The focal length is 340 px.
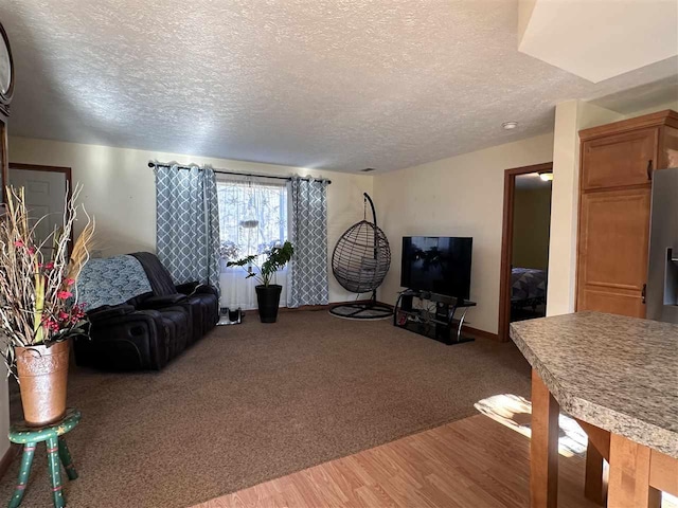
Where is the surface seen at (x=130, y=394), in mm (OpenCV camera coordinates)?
(-1632, 1100, 2701)

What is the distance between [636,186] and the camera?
2426mm

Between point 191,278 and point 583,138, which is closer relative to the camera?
point 583,138

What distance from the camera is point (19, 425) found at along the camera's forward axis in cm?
152

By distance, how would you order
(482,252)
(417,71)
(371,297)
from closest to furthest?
(417,71) → (482,252) → (371,297)

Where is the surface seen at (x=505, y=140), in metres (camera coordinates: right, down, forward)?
(1.93, -1.32, 3.98)

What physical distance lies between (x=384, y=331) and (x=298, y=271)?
1.88m

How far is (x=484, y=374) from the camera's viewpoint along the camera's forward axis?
317 centimetres

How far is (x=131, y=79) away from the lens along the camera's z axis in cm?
253

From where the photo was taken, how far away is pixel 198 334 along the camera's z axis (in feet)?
13.0

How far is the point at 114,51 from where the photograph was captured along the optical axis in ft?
7.04

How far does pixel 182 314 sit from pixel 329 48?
2807 mm

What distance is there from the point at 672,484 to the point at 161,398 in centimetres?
289

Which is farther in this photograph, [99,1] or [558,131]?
[558,131]

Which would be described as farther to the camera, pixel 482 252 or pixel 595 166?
pixel 482 252

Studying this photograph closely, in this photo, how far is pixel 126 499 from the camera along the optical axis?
1.64 m

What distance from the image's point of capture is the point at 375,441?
211 centimetres

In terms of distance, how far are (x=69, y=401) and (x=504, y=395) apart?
3.33 meters

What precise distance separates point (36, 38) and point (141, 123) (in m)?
1.55

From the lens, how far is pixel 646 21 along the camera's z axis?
5.23ft

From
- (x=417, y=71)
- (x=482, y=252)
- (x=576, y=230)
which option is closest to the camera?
(x=417, y=71)

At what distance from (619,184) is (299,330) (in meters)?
3.66

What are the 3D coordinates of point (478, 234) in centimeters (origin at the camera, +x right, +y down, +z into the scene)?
(181, -25, 448)
